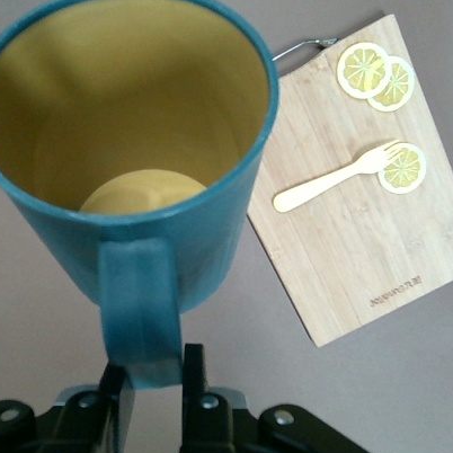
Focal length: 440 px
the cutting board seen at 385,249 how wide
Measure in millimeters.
242
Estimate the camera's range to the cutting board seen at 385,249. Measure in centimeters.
54
